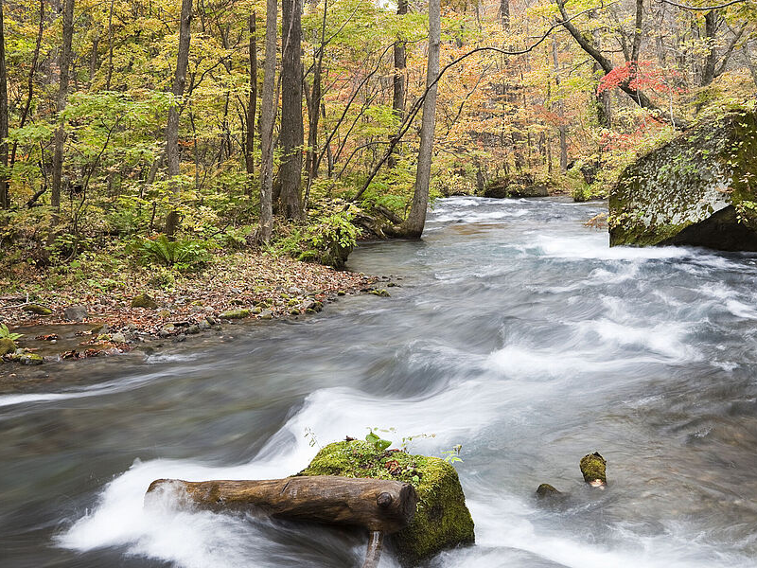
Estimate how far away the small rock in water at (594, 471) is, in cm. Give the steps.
Endpoints: (596, 451), (596, 487)
Actual span ≈ 24.6 cm
Span in pixels = 487 - 451 = 36 px
Focal length ≈ 680 px
Depth = focal length · actual span / span in pixels = 680 · 24.6 / 36 = 464.7 cm
